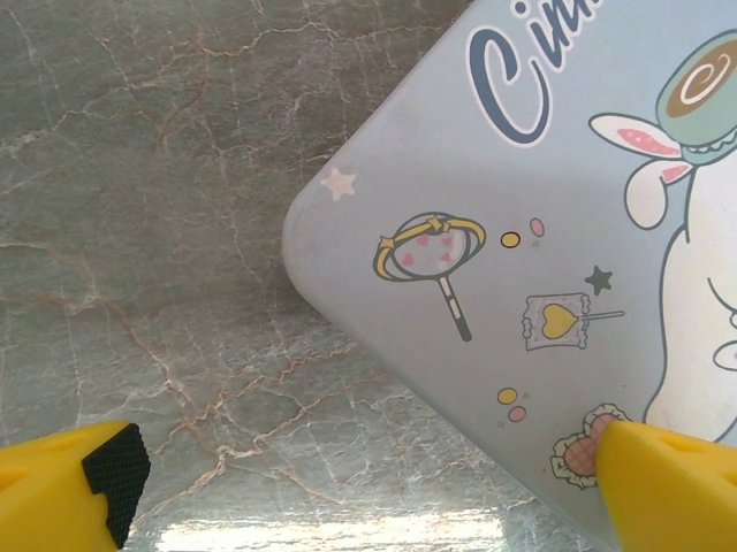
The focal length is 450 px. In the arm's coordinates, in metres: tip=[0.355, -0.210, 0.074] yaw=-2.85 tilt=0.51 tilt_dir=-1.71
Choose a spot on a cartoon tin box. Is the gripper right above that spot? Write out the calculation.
Cartoon tin box: at (521, 232)
Spot straight below the gripper: (328, 380)
Gap right in the image ≈ 0.027 m
Gap up in the image ≈ 0.043 m
Image right, in the arm's axes = (cos(yaw), sin(yaw)) = (cos(-2.85), sin(-2.85)) = (-0.958, -0.287)
Image up, in the arm's axes = (-sin(yaw), cos(yaw)) = (0.287, -0.958)
Move = gap right × image right + gap up × image up = 0.027 × (-0.958, -0.287) + 0.043 × (0.287, -0.958) = (-0.014, -0.049) m
New position = tip + move = (0.355, -0.210) + (-0.014, -0.049) = (0.341, -0.259) m
Length of the move = √((-0.014)² + (-0.049)²) = 0.051 m
Lined up (within 0.02 m)? 0.051 ≥ 0.02, so no
